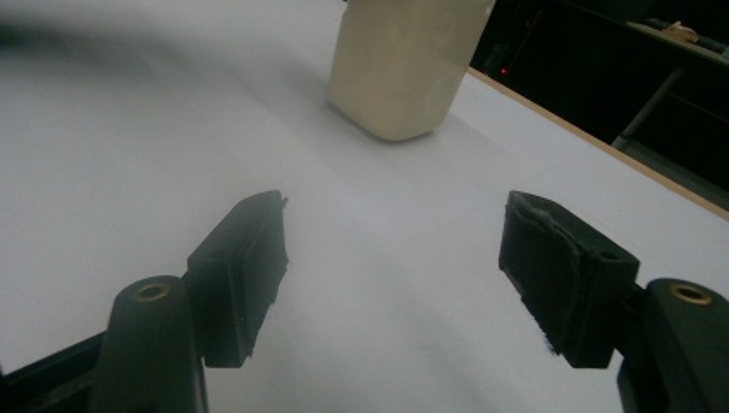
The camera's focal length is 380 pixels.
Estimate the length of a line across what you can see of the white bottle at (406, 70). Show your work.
Physical span: about 9.6 cm
Endpoints: (332, 70), (465, 70)
Apparent span = 465 - 332 = 133 px
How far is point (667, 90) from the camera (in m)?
1.282
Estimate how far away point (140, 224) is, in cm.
16.6
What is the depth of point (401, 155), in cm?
27.3
